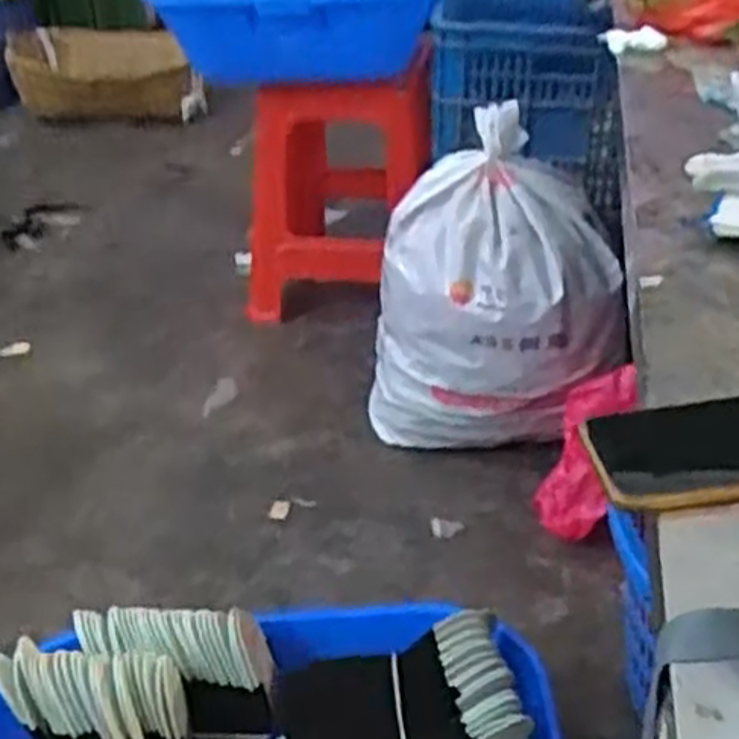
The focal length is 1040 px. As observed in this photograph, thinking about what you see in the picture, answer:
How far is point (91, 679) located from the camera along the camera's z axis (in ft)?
3.472

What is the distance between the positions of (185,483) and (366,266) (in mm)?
540

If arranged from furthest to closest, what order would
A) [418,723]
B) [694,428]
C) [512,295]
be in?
1. [512,295]
2. [418,723]
3. [694,428]

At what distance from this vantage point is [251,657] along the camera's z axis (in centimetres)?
111.5

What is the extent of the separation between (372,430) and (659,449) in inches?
45.59

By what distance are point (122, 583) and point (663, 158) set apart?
108.9 centimetres

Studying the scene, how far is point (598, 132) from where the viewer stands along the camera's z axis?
66.58 inches

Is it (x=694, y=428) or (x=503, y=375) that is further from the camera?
(x=503, y=375)

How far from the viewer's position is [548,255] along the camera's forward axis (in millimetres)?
1440

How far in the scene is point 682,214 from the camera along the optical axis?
798 mm

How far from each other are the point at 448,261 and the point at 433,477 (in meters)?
0.412

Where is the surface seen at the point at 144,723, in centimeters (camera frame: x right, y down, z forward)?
(-22.5, 35.4, 103.3)

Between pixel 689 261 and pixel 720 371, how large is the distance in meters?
0.143

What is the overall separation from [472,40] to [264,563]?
83.7 cm

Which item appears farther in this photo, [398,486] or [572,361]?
[398,486]

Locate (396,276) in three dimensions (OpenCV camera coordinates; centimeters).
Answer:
(4.2, -14.1, 159.3)

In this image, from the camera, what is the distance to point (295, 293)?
2.065 meters

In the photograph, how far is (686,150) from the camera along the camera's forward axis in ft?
2.931

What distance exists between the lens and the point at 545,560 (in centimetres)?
150.6

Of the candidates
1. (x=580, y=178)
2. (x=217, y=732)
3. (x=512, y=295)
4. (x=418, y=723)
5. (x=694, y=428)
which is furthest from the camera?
(x=580, y=178)

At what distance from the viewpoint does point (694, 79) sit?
1.027 metres

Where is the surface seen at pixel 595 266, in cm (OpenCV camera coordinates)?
(32.7, -14.9, 150.1)
